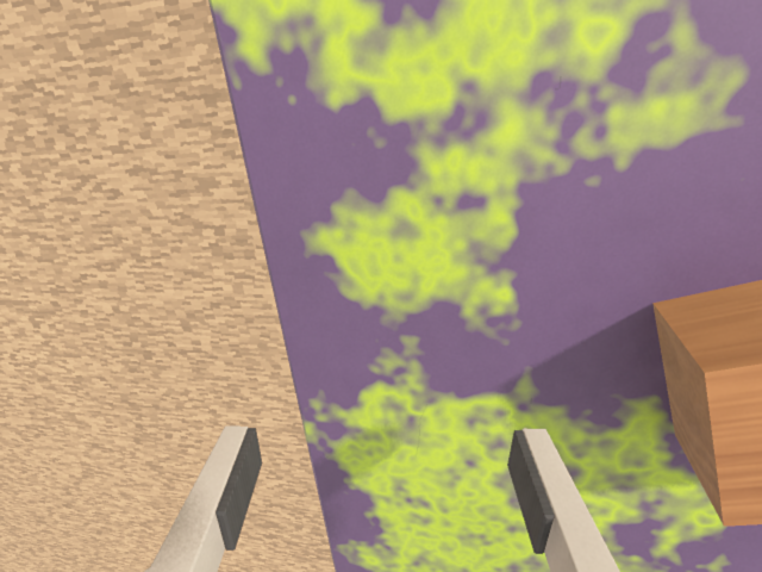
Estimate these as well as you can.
**Looking at the image, how far left or right of the fingertips is the point at (718, 49), in centimeters?**
right 6.7 centimeters

**distance left right from fingers to the point at (399, 405), in centimeters?**
right 0.5 centimeters

**how far is the point at (341, 453) off the gripper centerline, left or right, in centimeters?**
left 1.7 centimeters

